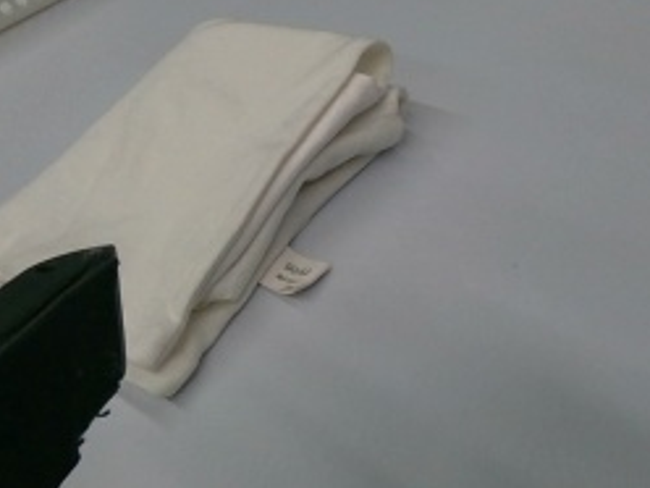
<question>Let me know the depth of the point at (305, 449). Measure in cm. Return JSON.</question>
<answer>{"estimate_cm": 19.4}</answer>
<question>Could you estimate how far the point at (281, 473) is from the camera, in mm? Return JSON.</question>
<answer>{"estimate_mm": 190}</answer>
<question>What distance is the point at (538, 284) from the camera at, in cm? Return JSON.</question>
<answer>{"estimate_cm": 21.8}</answer>
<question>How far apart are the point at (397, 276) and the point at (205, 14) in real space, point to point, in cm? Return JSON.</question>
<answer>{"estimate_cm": 28.9}</answer>
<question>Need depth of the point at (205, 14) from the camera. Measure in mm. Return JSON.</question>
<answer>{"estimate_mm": 421}</answer>
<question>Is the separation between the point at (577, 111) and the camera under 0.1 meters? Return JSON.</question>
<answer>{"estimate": false}</answer>
